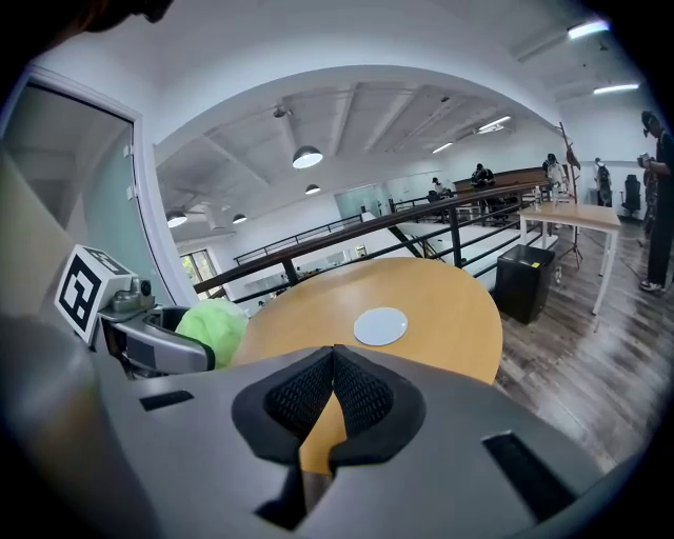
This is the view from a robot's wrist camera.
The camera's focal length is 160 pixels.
distance camera to the small pale dish seen at column 380, row 326 = 43.0 cm
distance the round green cabbage seen at column 210, row 328 to the small pale dish seen at column 380, row 326 = 41.4 cm
point column 274, row 193 distance from point column 429, row 319 = 665.9 cm
the round green cabbage seen at column 210, row 328 distance from viewpoint = 11.5 cm
further back: point column 359, row 244 or point column 209, row 321 = point column 359, row 244
straight-line distance point column 200, row 215 to point column 295, row 318 = 466.7 cm
